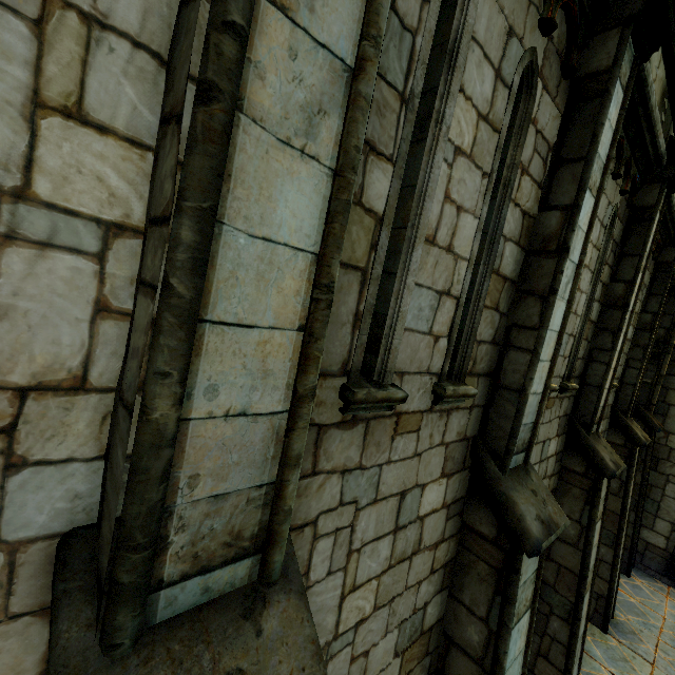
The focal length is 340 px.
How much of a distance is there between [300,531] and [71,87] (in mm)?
2088

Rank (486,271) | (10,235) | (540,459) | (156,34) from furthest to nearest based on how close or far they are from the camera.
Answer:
(540,459) > (486,271) > (156,34) > (10,235)

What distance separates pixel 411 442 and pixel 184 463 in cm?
180

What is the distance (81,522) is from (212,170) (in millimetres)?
1280

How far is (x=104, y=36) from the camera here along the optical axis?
3.21ft

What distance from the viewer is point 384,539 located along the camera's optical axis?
2.44 meters

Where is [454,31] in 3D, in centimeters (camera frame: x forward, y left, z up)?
(193, -67, 175)

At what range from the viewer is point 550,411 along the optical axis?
15.3 feet

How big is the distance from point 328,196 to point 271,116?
308mm

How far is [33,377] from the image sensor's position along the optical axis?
3.39 ft

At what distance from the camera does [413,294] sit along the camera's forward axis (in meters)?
2.15

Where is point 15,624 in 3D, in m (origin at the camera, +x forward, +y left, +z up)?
(1.11, 1.06, -0.95)

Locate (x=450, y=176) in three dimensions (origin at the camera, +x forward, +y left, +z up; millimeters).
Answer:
(2133, -716, 1016)

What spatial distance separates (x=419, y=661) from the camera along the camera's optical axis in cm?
307

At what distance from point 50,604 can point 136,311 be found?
3.53ft

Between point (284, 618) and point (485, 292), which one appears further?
point (485, 292)

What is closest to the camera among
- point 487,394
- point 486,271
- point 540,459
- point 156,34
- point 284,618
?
point 156,34

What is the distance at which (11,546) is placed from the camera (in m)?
1.08

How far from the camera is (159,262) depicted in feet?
3.12

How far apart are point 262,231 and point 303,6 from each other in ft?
2.24

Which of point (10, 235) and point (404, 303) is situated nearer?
point (10, 235)

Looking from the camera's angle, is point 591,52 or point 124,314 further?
point 591,52

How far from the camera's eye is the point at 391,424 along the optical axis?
7.55 feet
